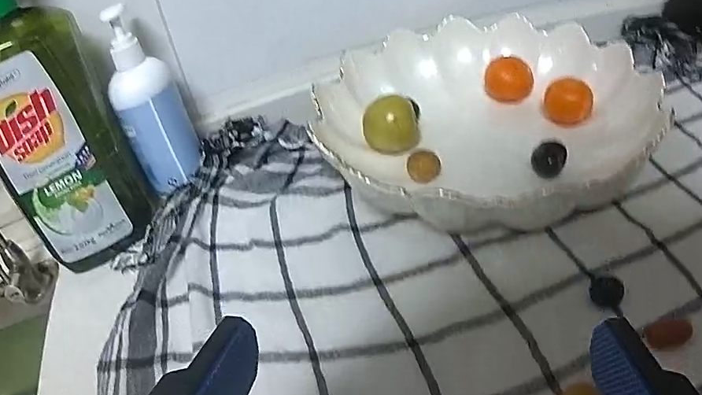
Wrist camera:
Which way would a fan aimed from the orange at (508, 78) at the green fruit at (390, 124) push the air, left or right as seen by the camera?
(A) left (B) right
(A)
Copying the photo's arrangement of the green fruit at (390, 124) and the orange at (508, 78) onto a shelf, which side would the orange at (508, 78) occupy, right or left?
(A) right (B) left
(A)
Which image direction, right or left, takes a centred tool toward the white scalloped bowl at (482, 138)?
(A) left (B) right
(B)
If the two vertical halves of the frame changed places, would the part of the white scalloped bowl at (482, 138) be found to the right of the centre line?
(A) yes (B) no
(B)
